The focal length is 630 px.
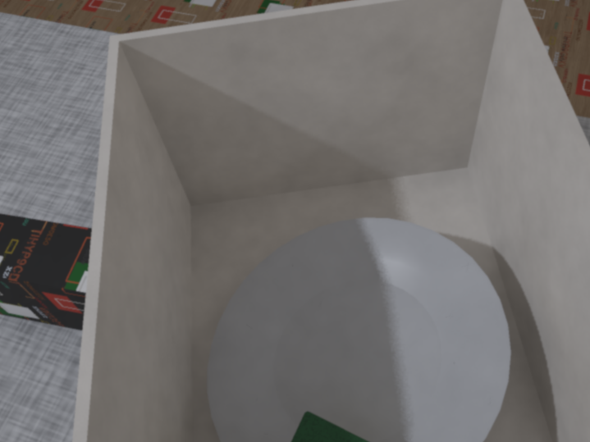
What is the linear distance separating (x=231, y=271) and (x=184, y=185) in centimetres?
9.7

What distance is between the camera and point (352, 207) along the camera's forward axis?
625 millimetres

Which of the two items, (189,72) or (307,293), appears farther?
(307,293)

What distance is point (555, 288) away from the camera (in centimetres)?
43.5

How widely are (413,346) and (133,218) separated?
0.239 meters

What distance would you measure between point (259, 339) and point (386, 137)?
0.719ft

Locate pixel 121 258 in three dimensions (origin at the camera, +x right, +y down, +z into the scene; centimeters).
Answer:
(-11.0, 2.4, 40.0)

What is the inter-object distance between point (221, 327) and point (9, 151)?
1.166 ft

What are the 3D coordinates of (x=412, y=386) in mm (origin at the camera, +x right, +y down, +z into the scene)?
(91, 128, 481)

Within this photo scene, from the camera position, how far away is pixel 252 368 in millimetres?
532

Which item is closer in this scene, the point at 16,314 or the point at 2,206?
the point at 16,314

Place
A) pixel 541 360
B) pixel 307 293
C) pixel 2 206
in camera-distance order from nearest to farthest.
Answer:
pixel 541 360
pixel 307 293
pixel 2 206

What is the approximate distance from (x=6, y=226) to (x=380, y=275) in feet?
1.063

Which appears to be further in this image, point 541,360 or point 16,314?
point 16,314

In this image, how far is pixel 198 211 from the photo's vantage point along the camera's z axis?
0.641 meters

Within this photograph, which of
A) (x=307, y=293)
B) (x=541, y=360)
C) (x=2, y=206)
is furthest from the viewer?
(x=2, y=206)

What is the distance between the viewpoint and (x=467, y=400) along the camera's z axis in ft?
1.479

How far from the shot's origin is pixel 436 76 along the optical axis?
52.5 centimetres

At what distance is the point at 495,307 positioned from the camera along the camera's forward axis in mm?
472

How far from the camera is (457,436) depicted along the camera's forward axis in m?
0.436

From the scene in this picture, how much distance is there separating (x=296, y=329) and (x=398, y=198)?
0.575 ft

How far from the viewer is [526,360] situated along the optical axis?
523mm

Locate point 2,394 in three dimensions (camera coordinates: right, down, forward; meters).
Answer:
(-0.261, 0.154, 0.559)
